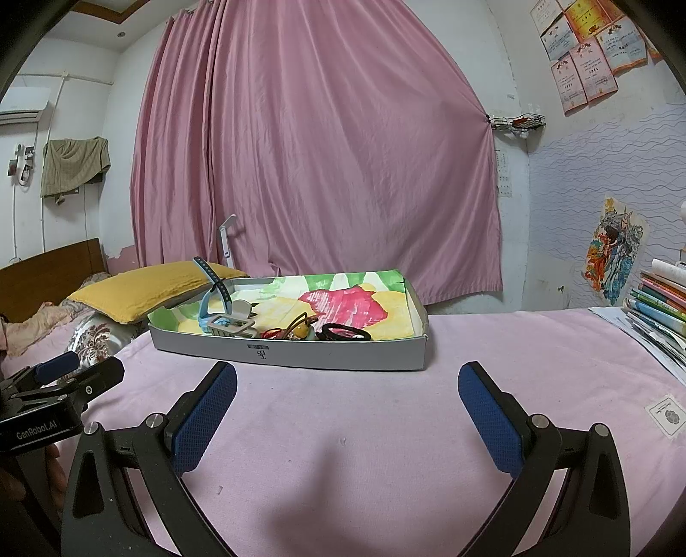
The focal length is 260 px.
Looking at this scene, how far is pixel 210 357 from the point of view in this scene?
269 millimetres

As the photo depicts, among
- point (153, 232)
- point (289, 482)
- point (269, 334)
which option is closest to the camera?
point (289, 482)

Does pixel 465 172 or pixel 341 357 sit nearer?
pixel 341 357

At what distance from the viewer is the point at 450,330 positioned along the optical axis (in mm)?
322

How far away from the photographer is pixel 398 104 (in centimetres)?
109.4

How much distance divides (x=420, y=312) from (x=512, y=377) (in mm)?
134

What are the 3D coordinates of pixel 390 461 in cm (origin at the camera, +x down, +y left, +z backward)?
(11.4, -3.0, -14.6)

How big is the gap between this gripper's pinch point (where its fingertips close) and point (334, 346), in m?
0.110

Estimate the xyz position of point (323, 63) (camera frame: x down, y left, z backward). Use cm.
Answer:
(-122.4, 11.5, -103.5)

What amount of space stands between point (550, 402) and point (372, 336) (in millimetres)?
216

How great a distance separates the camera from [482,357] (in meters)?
0.253

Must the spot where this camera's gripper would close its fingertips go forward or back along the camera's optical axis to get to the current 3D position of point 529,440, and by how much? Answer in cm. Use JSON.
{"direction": "back", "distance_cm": 7.4}

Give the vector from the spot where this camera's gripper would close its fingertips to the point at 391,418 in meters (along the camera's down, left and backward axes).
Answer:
(0.064, -0.036, -0.057)

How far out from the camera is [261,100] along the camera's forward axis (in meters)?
1.171

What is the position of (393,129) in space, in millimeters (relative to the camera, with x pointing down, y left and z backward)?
(-804, -247, -1138)

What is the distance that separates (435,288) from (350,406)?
49.25 inches

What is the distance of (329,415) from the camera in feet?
0.630

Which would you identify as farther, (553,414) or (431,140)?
(431,140)

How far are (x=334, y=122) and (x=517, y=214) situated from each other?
1.108 m

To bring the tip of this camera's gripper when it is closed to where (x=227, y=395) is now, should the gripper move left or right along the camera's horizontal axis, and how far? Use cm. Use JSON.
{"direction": "left", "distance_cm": 5.1}

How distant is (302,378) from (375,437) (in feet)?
0.326

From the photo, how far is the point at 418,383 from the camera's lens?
0.226m

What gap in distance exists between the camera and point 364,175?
1.229 m

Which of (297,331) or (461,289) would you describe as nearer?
(297,331)

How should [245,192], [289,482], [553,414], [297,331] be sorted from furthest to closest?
[245,192]
[297,331]
[553,414]
[289,482]

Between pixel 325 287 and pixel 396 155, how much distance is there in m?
1.009

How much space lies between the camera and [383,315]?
1.223 feet
